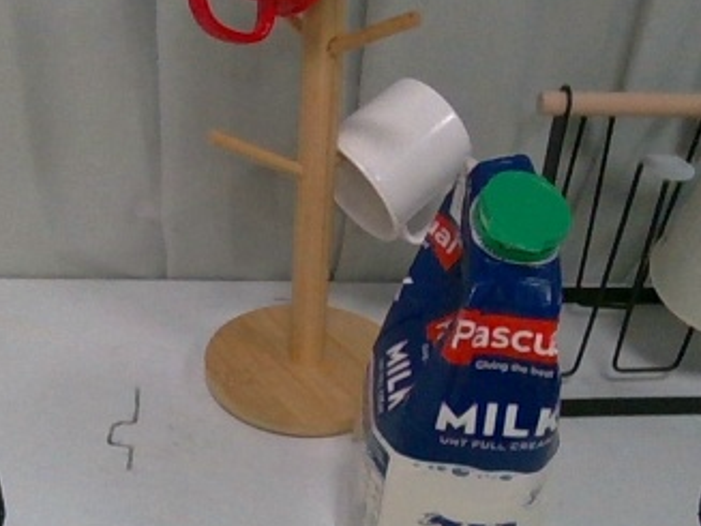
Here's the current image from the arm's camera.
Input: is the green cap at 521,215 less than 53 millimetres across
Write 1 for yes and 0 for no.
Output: 1
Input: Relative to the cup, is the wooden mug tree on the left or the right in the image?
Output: left
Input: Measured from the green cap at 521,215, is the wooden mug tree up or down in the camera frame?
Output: down
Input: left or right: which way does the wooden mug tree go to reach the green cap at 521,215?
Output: right
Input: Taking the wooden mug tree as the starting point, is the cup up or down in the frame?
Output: up
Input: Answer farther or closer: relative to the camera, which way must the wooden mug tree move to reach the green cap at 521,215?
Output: closer
